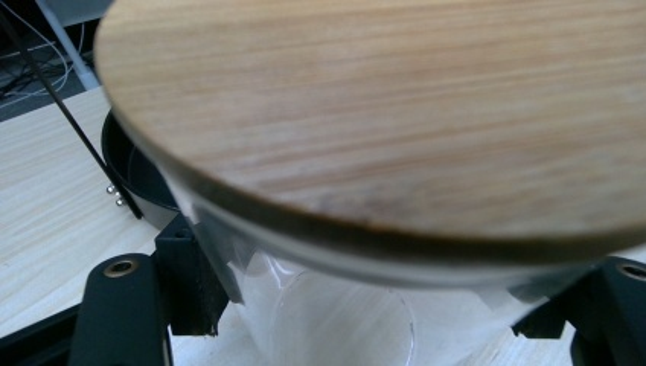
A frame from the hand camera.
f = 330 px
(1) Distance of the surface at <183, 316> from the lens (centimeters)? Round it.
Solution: 8 centimeters.
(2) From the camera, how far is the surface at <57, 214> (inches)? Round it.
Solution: 10 inches.
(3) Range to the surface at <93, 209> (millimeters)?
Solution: 258 millimeters.
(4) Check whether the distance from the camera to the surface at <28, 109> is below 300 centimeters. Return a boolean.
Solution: True
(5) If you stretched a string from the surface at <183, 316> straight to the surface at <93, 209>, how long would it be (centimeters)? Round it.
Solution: 23 centimeters.
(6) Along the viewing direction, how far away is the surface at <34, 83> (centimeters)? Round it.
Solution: 175 centimeters.
